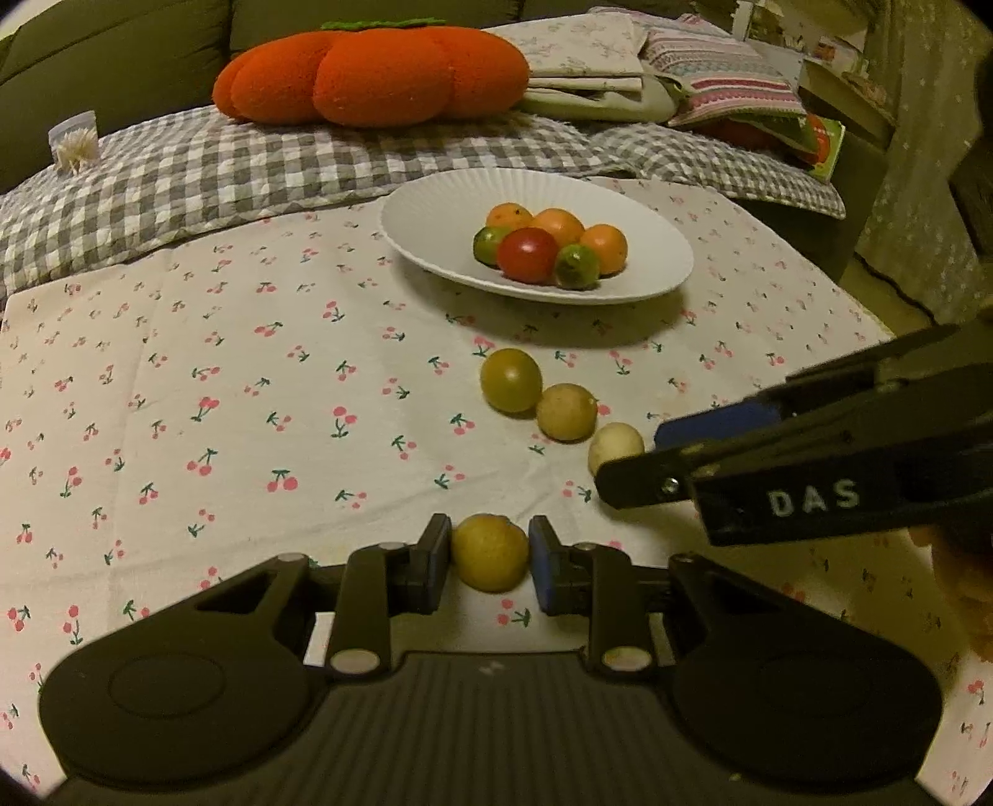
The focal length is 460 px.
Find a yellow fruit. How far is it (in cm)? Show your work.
Location: (508, 373)
Endpoints: (511, 348), (511, 413)
Span in pixels = 413 - 348 = 65 px
Actual span ≈ 3.0 cm
Depth = focal length · actual span / span in pixels = 460 · 3.0 / 65 = 21.2 cm
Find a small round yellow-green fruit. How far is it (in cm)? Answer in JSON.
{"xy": [488, 544], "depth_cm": 14.2}
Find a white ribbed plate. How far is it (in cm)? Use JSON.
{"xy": [432, 216], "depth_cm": 30.5}
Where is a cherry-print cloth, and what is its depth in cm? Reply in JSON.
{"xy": [208, 407], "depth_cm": 20.3}
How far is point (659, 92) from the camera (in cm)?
53.7
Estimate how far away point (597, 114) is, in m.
0.56
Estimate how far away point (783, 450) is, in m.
0.09
